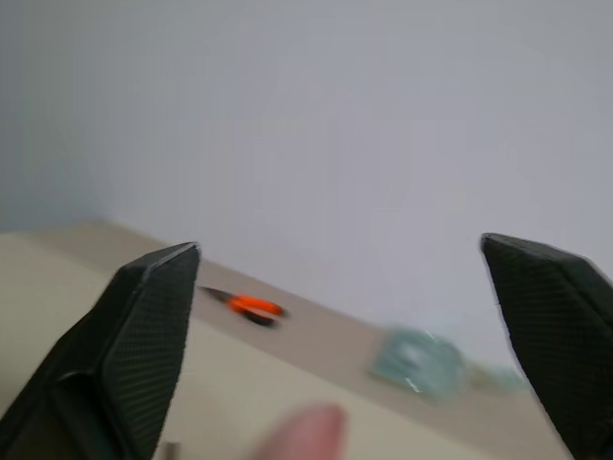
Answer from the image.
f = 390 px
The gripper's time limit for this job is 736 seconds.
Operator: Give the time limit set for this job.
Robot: 736 seconds
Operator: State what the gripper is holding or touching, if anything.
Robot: The gripper does not appear to be holding anything.
Operator: Which is farther from the spot the photo was taken from, pixel 517,277 or the pliers at pixel 251,306?
Robot: The pliers at pixel 251,306.
Operator: I want to know how far pixel 95,225 is from the camera. Report lengths in inches. Round it.
Robot: About 35 inches.
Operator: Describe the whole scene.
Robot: Two dark, ridged gripper fingers frame a pale surface that meets a plain, light wall. A hand tool with orange and black handles lies near the wall, with a blurry teal object farther right. A blurred pinkish shape pokes up at the bottom of the view.
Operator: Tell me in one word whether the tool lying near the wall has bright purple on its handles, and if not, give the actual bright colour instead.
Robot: Orange
